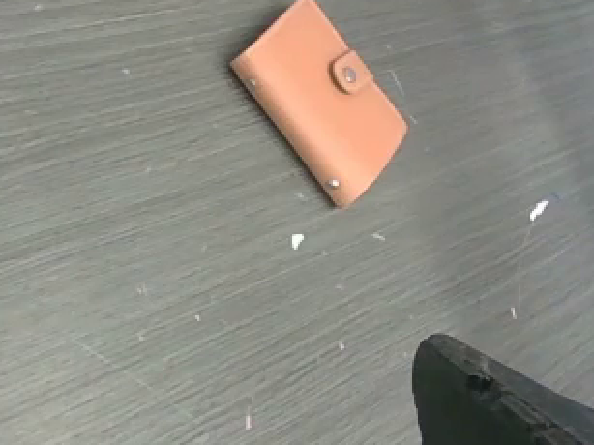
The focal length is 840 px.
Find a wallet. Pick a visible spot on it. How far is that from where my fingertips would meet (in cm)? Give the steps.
Where the fingertips would meet: at (163, 339), depth: about 14.9 cm
Wallet: at (312, 84), depth: about 47.2 cm
Ahead = object depth - fingertip depth = 47.2 - 14.9 = 32.3 cm
Right of the fingertips: about 7.9 cm
Down from the fingertips: about -10.6 cm
Distance = sqrt(ahead^2 + right^2 + down^2) = sqrt(32.3^2 + 7.9^2 + (-10.6)^2) = 34.9 cm
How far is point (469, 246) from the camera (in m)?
0.543
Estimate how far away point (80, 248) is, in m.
0.390
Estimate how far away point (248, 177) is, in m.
0.457
